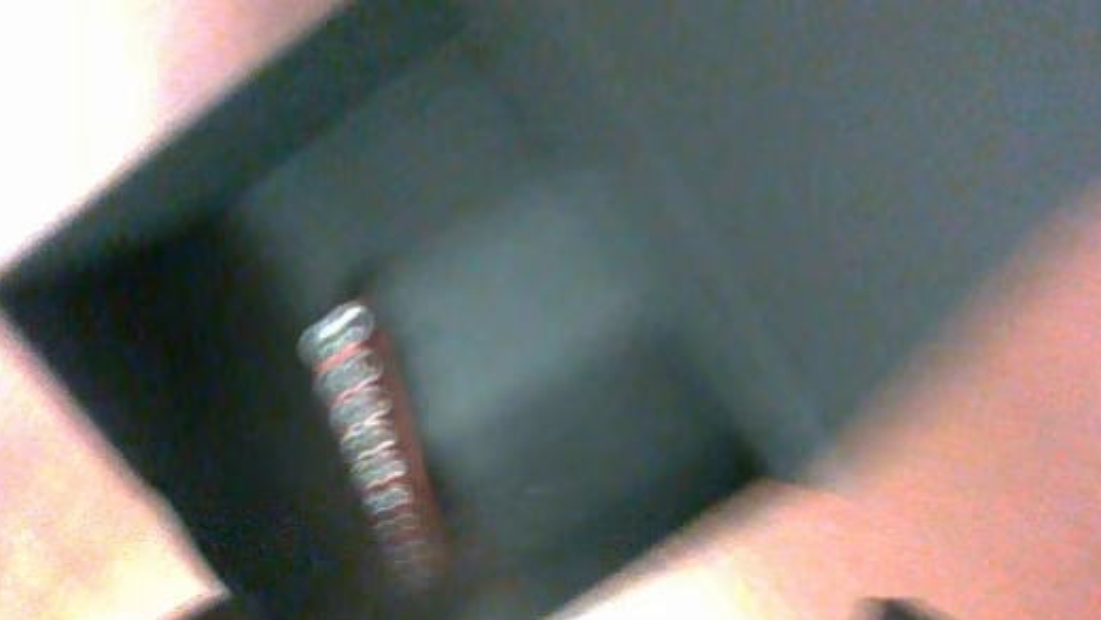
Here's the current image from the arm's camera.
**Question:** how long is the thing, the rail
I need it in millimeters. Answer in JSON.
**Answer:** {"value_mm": 122}

